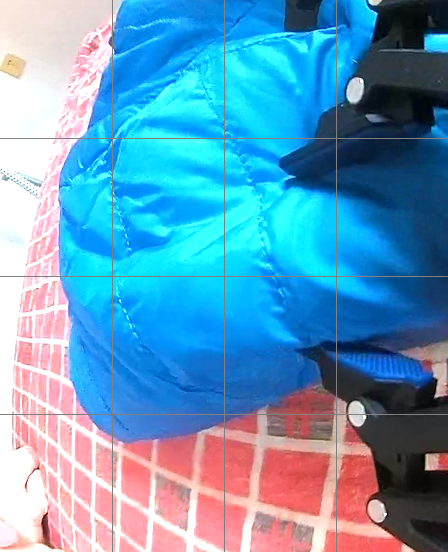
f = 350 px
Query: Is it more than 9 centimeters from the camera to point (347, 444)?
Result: Yes
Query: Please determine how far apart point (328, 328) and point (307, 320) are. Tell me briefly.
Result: Measured in 3D, the distance from point (328, 328) to point (307, 320) is 0.7 centimeters.
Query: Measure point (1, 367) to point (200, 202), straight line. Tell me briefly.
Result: The segment joining point (1, 367) and point (200, 202) has a length of 103.3 centimeters.
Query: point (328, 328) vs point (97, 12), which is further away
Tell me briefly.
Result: Between point (328, 328) and point (97, 12), the one lying at greater depth is point (97, 12).
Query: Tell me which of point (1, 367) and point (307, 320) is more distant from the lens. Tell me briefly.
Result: Given point (1, 367) and point (307, 320), the farther one from the lens is point (1, 367).
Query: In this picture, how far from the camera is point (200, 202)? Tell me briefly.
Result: In camera coordinates, point (200, 202) has a depth of 14.2 centimeters.
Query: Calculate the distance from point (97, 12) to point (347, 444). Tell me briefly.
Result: The distance of point (97, 12) from point (347, 444) is about 175.3 centimeters.
